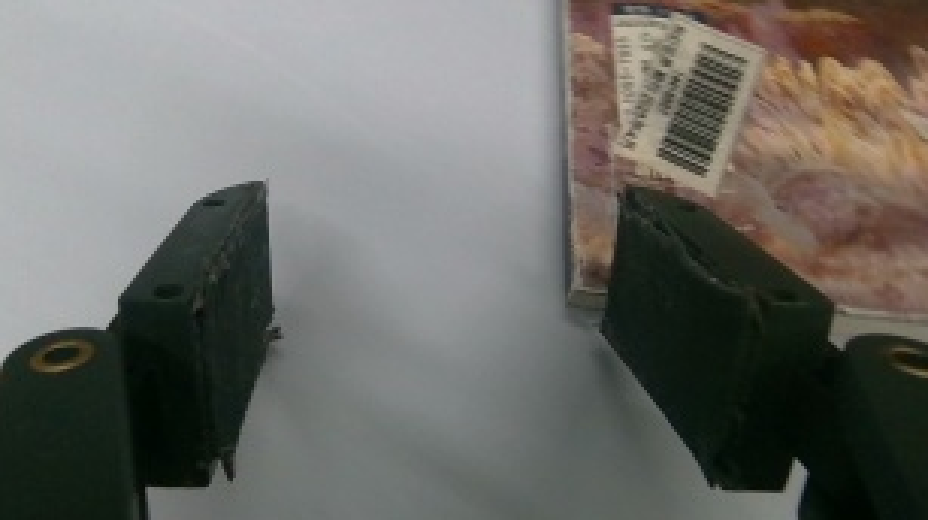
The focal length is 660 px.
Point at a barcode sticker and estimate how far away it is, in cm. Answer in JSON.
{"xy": [678, 134], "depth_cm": 12.5}
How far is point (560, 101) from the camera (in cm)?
13.3
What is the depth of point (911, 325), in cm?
11.2
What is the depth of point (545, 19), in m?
0.14
